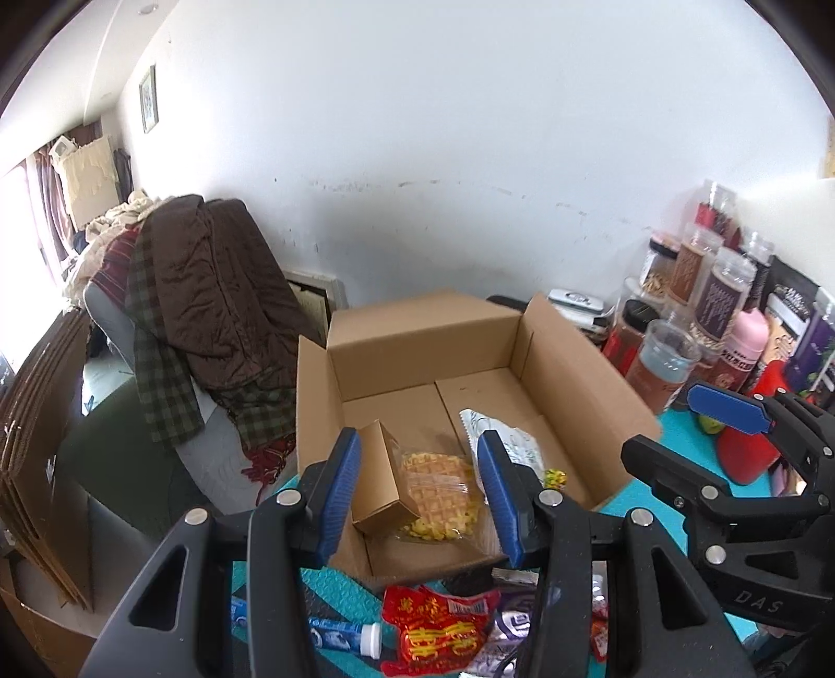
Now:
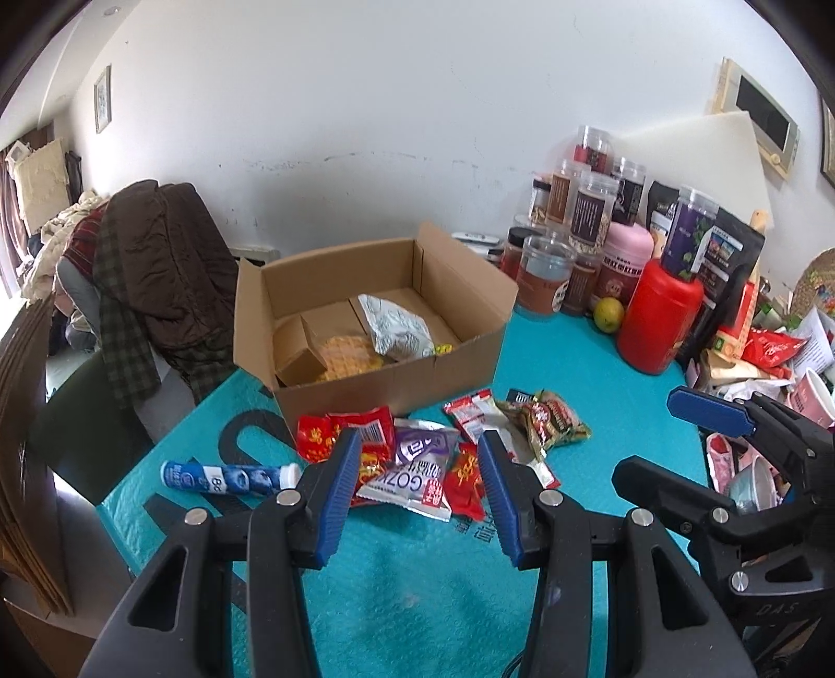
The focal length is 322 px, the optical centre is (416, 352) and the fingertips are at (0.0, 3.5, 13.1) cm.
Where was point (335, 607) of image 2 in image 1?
out of view
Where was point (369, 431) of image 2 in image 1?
[472, 608]
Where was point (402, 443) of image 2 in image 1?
[504, 611]
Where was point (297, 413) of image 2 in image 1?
[386, 583]
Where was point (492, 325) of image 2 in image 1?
[611, 448]
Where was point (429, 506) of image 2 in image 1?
out of view
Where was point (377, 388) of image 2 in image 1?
[482, 554]
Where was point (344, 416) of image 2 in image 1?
[444, 596]
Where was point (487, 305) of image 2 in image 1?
[606, 424]
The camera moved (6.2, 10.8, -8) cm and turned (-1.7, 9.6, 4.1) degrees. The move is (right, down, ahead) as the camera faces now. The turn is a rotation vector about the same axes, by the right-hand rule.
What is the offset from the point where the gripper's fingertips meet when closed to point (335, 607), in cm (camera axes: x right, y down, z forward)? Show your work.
Match in image 1: out of view, so can't triangulate
Estimated depth ≈ 18.5 cm
Right of the camera ≈ -6.3 cm
Down from the camera ≈ 19.8 cm
Offset = (right, down, depth) − fingertips = (-6.3, 19.8, 18.5) − (0.0, 3.5, 13.1) = (-6.3, 16.3, 5.4) cm
Between the fingers? no
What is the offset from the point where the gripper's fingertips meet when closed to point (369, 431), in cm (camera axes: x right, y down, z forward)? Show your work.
Match in image 1: (472, 608)
Lens distortion: too large to triangulate
Estimated depth ≈ 26.3 cm
Right of the camera ≈ -3.9 cm
Down from the camera ≈ 6.6 cm
Offset = (right, down, depth) − fingertips = (-3.9, 6.6, 26.3) − (0.0, 3.5, 13.1) = (-3.9, 3.1, 13.2) cm
Between the fingers? no
